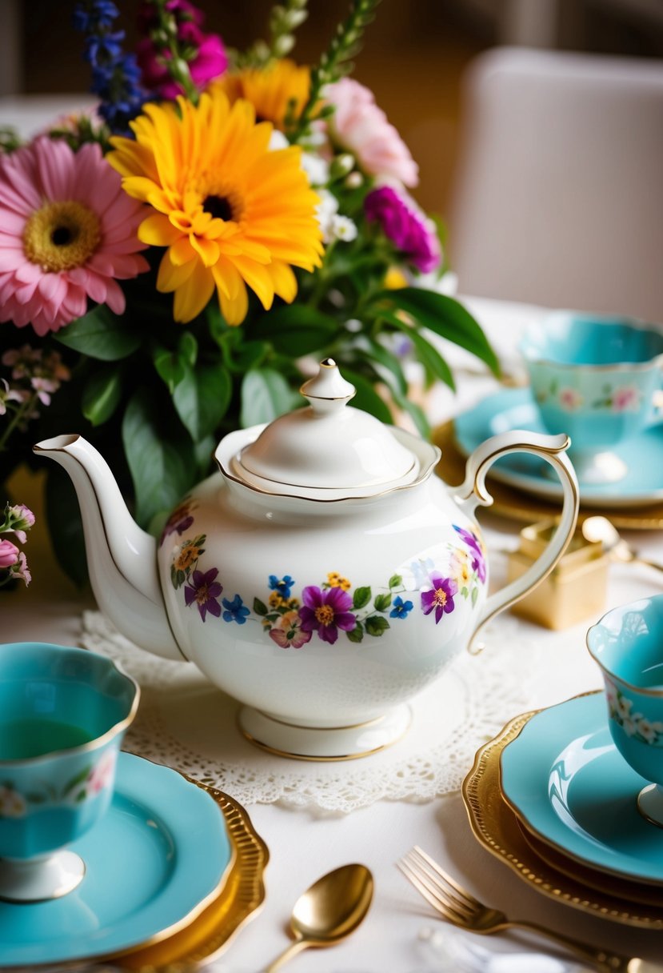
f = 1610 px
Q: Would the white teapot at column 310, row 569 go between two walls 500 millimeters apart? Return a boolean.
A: True
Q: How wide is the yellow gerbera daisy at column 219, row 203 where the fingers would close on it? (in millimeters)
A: 108
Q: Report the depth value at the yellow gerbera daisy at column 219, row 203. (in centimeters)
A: 78.0
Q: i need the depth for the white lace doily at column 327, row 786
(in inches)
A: 27.8
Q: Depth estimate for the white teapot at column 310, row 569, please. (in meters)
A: 0.682
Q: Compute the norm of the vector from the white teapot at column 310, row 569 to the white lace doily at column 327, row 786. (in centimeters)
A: 10.0
